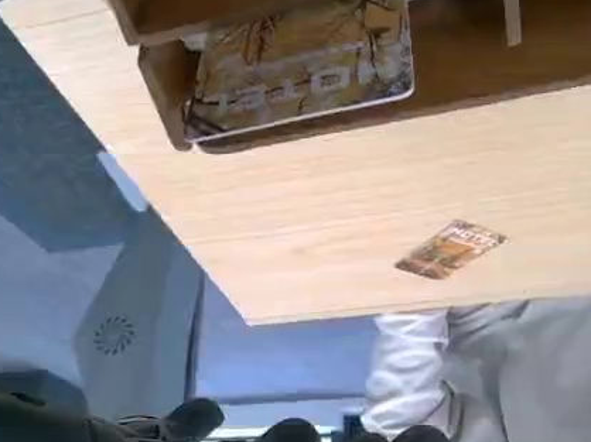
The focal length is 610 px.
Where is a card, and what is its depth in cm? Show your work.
Position in the image: (304, 67)
Opposite edges: (194, 85), (409, 38)
Size in pixels = √((409 - 194)² + (85 - 38)²) = 220 px
Actual size ≈ 5.3 cm
Distance = focal length × actual size / size in pixels = 610 × 5.3 / 220 = 14.7 cm
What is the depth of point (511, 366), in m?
0.877
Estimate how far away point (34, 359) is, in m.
2.998
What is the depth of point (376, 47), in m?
0.139
